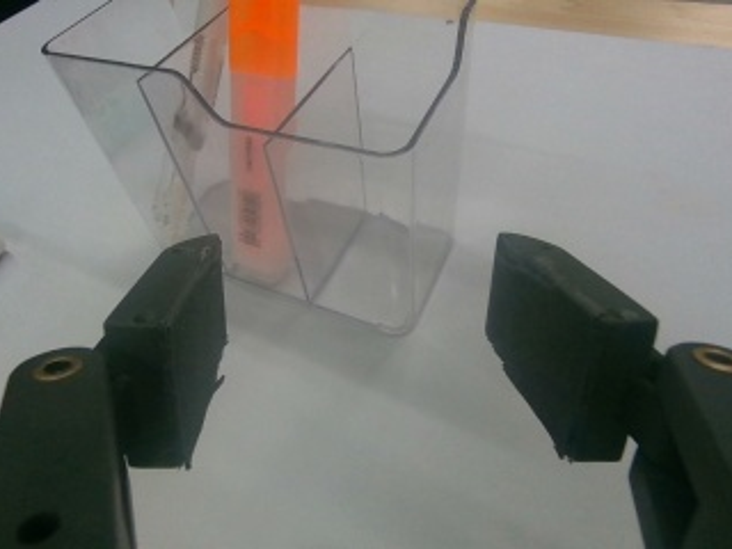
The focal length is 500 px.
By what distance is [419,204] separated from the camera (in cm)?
15.1

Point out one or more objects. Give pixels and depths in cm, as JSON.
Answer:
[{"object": "holder", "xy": [296, 149], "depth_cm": 13.7}]

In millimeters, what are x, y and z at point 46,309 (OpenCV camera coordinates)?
(-145, 16, 213)

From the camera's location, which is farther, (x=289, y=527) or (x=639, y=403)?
(x=289, y=527)

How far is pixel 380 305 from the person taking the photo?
7.24 inches

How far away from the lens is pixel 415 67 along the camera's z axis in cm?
16.9

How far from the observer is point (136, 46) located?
0.597 feet

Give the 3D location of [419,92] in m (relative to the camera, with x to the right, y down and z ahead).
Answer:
(0.018, -0.063, 0.175)

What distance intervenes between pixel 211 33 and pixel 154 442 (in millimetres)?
142

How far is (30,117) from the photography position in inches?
12.63

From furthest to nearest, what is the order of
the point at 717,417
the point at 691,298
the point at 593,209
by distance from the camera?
the point at 593,209 > the point at 691,298 > the point at 717,417

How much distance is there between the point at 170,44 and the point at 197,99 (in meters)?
0.078

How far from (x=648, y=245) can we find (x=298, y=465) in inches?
6.50

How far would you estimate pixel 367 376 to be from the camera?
183mm

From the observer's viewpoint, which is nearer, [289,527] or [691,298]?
[289,527]

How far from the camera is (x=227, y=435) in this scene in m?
0.172

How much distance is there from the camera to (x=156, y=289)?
0.258 ft

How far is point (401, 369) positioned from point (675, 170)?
16.5cm
